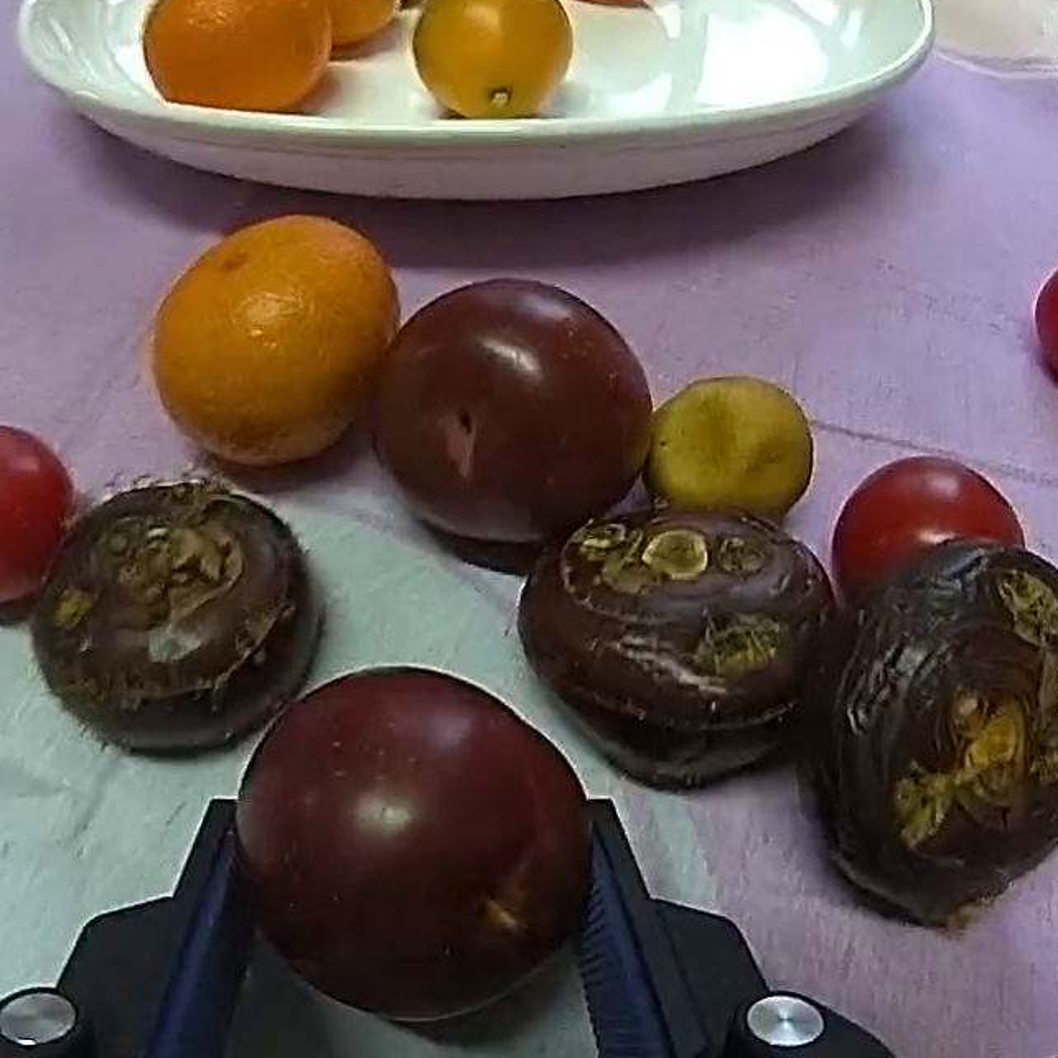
**Question:** To get to the white plate at <788, 18>, what vertical direction in the photo does the brown fruit at <412, 836> need to move in?
(A) down
(B) up
**Answer:** B

**Question:** Taking the brown fruit at <412, 836> as the fixed target, in which direction, right or left, must the white plate at <788, 18> travel within the frame?
(A) left
(B) right
**Answer:** A

**Question:** Okay, so there's the white plate at <788, 18>. Is the brown fruit at <412, 836> closer to the camera than that, or farther?
(A) farther
(B) closer
**Answer:** B

